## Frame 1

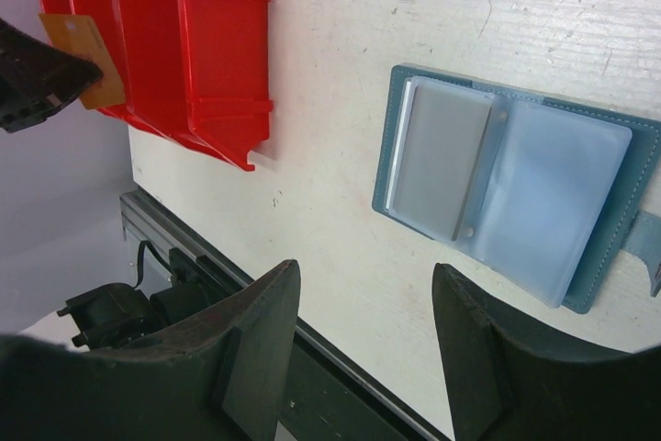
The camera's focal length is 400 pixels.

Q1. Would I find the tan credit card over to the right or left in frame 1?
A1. Left

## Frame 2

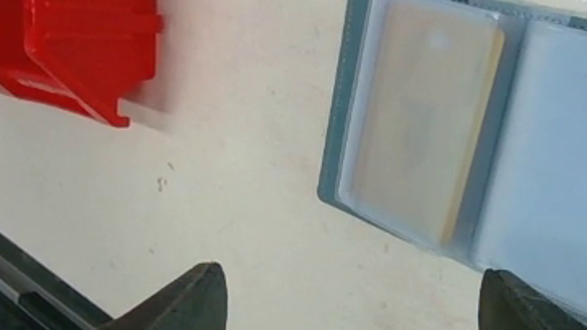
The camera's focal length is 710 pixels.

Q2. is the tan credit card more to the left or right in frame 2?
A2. Right

